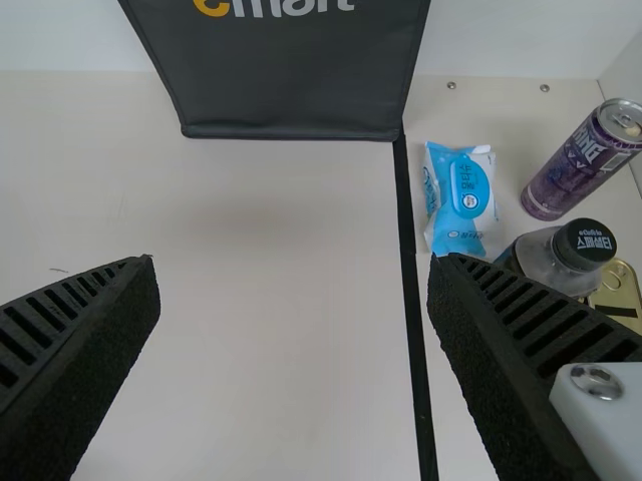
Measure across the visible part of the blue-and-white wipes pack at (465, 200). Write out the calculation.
Real size ≈ 8.0 cm
Opposite edges: (425, 200), (495, 200)
Size in the image = 495 - 425 = 70 px
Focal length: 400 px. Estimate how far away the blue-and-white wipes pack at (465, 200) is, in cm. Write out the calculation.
Depth = focal length · real size / size in the image = 400 · 8.0 / 70 = 45.7 cm
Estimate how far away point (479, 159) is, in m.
0.465
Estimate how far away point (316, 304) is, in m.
0.445
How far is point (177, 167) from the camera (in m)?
0.521
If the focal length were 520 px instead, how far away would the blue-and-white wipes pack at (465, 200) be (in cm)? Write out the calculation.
Depth = focal length · real size / size in the image = 520 · 8.0 / 70 = 59.4 cm
